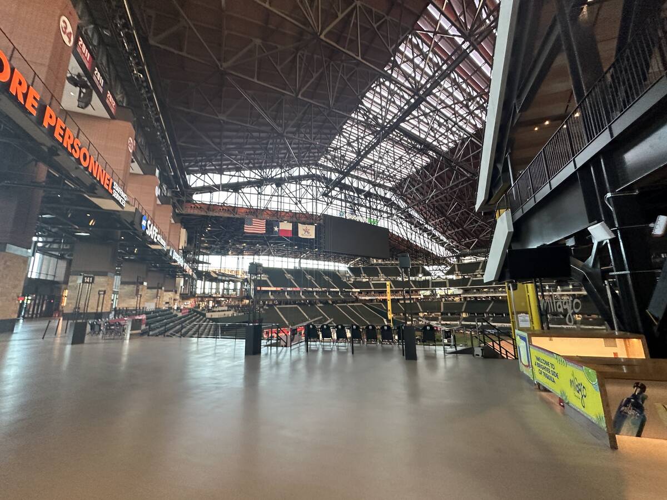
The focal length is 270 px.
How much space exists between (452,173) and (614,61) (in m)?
23.9

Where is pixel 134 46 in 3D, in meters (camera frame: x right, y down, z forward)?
(-8.77, -8.99, 11.72)

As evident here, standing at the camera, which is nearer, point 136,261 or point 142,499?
point 142,499

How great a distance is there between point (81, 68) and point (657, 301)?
19490mm

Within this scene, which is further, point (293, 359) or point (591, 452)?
point (293, 359)

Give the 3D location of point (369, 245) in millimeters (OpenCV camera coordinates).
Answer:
(3816, -437, 27844)

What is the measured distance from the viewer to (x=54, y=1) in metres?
9.29

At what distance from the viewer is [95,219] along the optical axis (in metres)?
14.6

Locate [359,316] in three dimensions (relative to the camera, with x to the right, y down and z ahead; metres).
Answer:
(3.67, 9.42, 37.69)

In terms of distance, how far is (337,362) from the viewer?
7.68 meters

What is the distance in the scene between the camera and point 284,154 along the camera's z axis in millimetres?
27922

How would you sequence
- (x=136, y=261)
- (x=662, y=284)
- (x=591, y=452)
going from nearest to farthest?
1. (x=591, y=452)
2. (x=662, y=284)
3. (x=136, y=261)

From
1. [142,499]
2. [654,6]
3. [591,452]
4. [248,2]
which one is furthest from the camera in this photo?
[248,2]

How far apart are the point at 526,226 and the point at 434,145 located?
16804 millimetres

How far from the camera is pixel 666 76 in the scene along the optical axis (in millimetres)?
3387

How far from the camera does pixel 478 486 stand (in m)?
2.26

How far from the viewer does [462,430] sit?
334 cm

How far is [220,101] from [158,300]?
78.3 feet

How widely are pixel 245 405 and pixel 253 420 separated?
668 millimetres

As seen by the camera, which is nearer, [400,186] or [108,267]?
[108,267]

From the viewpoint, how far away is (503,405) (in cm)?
427

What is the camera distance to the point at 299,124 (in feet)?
65.4

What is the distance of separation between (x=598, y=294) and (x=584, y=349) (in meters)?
1.31
